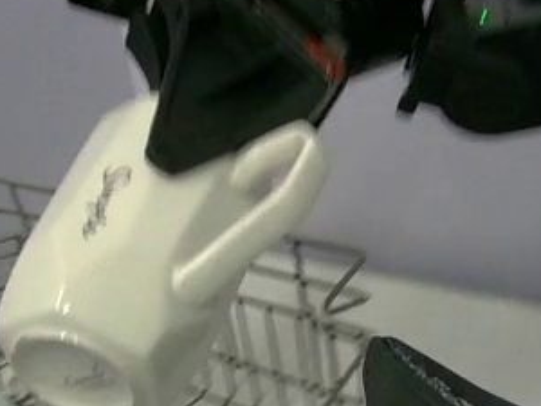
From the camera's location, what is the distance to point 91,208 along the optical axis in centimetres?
23.4

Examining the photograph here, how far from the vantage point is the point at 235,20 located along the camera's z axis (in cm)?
30.0

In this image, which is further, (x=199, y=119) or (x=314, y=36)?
(x=314, y=36)

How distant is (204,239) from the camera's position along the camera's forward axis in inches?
9.50

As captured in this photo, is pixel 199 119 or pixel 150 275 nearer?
pixel 150 275

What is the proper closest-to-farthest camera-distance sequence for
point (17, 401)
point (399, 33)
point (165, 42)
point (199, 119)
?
point (199, 119), point (165, 42), point (399, 33), point (17, 401)

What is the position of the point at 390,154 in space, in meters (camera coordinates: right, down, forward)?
(0.137, -0.055, 0.848)

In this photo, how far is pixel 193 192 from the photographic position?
0.248 m

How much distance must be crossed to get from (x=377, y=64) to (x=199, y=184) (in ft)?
0.530

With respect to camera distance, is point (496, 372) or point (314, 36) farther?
point (496, 372)

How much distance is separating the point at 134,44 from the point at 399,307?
0.572 meters

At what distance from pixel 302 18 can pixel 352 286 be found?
0.606m

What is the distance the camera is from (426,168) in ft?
2.741

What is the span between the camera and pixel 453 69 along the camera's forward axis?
360 millimetres

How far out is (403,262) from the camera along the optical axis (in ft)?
2.985

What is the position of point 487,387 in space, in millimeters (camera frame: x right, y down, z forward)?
(213, 182, 709)

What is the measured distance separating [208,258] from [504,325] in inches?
24.79

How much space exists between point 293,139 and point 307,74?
1.62 inches

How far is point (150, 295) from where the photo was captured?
221mm

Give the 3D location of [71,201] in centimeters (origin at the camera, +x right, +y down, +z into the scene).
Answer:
(-6.9, -0.1, 24.0)

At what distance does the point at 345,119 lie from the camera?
854mm

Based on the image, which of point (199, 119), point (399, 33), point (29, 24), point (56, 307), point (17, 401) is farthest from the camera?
point (29, 24)

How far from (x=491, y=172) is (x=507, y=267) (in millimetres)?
121
